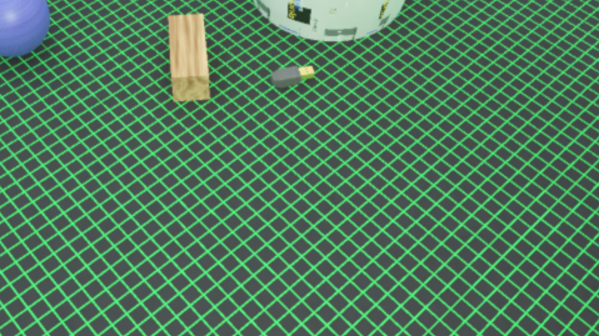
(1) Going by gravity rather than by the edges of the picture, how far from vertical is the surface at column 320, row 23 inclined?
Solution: 9 deg
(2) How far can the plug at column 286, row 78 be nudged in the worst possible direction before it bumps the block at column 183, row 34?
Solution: 5.3 centimetres
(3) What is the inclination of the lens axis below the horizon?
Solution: 54 deg
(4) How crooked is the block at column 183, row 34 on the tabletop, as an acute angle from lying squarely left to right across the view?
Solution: 82 deg
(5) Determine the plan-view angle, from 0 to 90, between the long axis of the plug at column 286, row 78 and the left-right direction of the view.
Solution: 18 deg
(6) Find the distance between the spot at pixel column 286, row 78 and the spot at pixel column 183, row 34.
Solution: 9.4 centimetres
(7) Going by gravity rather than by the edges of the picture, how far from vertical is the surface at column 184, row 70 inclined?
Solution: 88 deg
